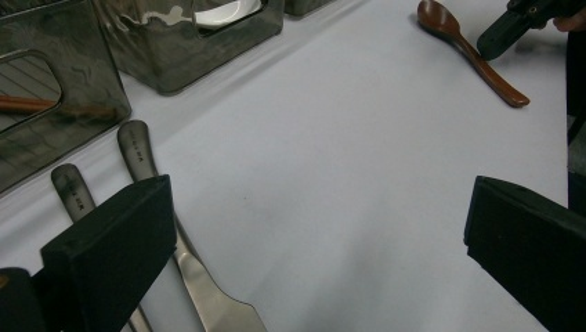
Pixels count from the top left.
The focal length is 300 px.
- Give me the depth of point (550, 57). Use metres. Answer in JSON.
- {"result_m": 0.324}
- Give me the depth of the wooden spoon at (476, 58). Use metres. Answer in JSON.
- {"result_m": 0.292}
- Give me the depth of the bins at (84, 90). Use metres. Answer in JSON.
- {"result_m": 0.165}
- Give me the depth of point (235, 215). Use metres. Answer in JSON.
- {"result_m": 0.161}
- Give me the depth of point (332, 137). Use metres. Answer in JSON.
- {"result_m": 0.208}
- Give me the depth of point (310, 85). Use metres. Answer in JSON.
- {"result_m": 0.246}
